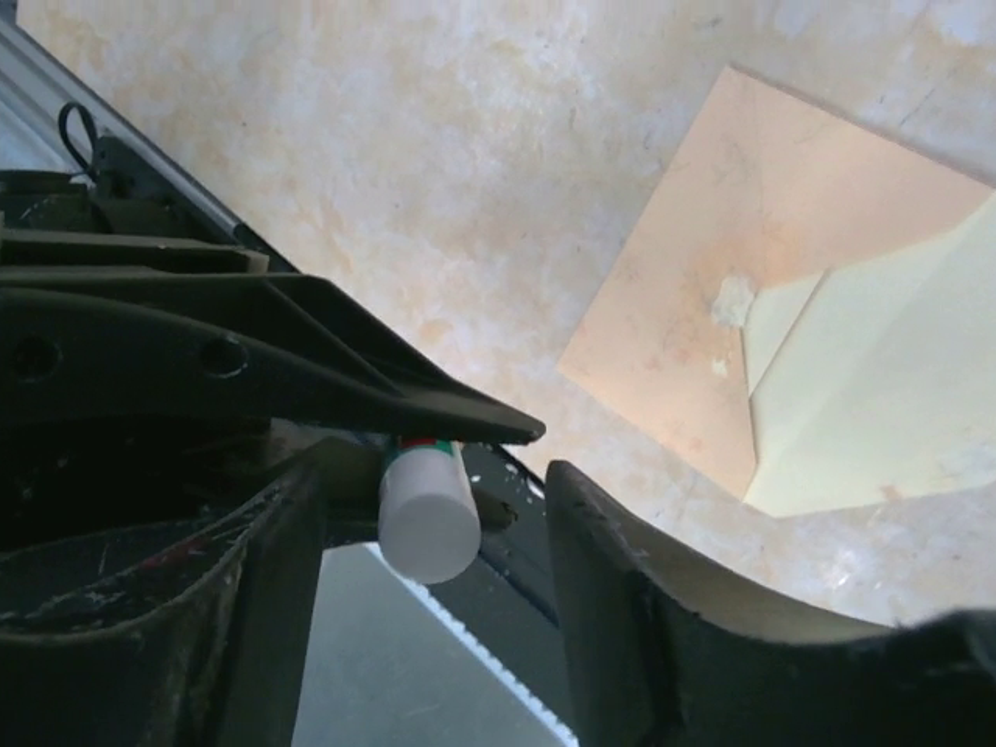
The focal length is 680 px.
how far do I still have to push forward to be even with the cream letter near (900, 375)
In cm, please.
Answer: roughly 9.5 centimetres
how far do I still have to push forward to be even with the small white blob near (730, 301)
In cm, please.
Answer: roughly 14.0 centimetres
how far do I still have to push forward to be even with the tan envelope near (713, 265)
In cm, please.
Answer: roughly 15.2 centimetres
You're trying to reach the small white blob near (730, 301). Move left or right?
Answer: right
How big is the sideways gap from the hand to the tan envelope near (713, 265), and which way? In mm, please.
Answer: right by 121 millimetres
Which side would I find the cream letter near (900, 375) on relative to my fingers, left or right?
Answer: right
